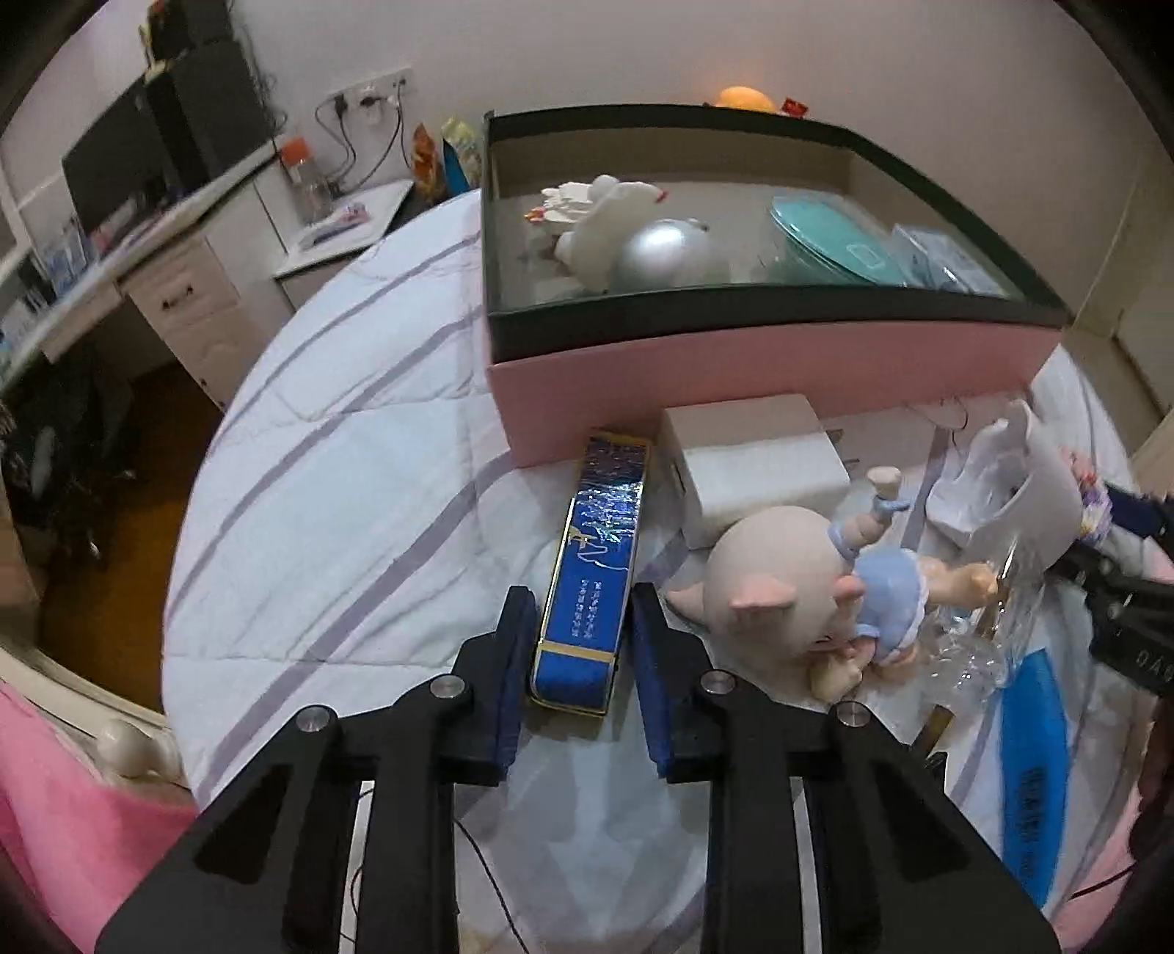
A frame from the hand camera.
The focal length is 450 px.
I'm curious how wide the blue tin is. I need it in cm. Answer in JSON.
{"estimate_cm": 2.0}
I need to know which of the white charger and the pig figurine is farther from the camera. Answer in JSON.
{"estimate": "white charger"}
